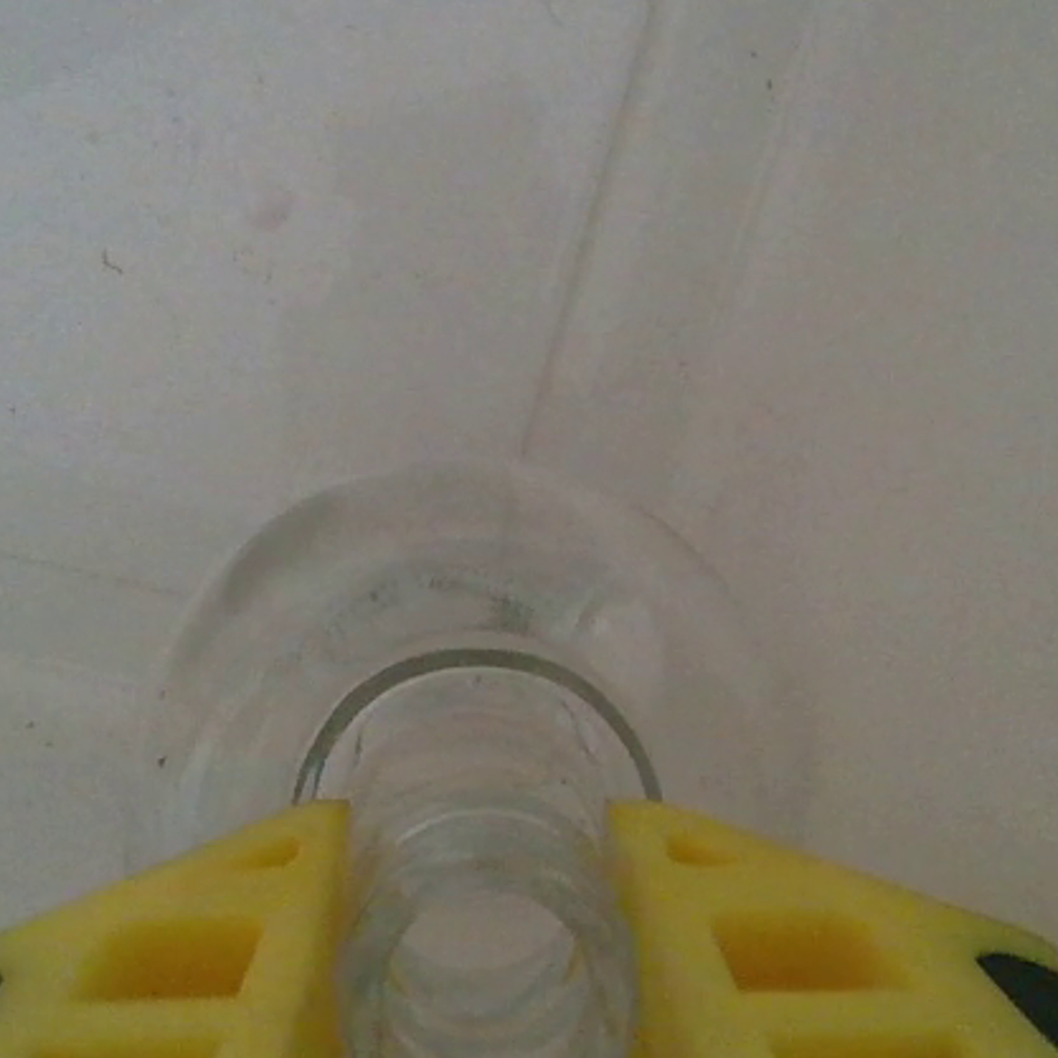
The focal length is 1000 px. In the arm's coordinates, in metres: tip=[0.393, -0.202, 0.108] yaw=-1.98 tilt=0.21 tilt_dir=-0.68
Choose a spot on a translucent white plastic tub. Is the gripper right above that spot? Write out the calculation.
Translucent white plastic tub: pixel (828, 209)
Going straight down, the gripper lands at: (447, 557)
Error right in the image ≈ 0.062 m
Error up in the image ≈ 0.060 m
Image right, in the arm's axes = (cos(yaw), sin(yaw)) = (cos(-1.98), sin(-1.98)) = (-0.398, -0.917)
Image up, in the arm's axes = (-sin(yaw), cos(yaw)) = (0.917, -0.398)
Move = error right * image right + error up * image up = 0.062 * (-0.398, -0.917) + 0.060 * (0.917, -0.398) = (0.030, -0.081) m
New position = tip + move = (0.393, -0.202) + (0.030, -0.081) = (0.423, -0.283) m
Distance to move = sqrt(0.030^2 + (-0.081)^2) = 0.086 m
Lined up (within 0.02 m)? 0.086 >= 0.02, so no
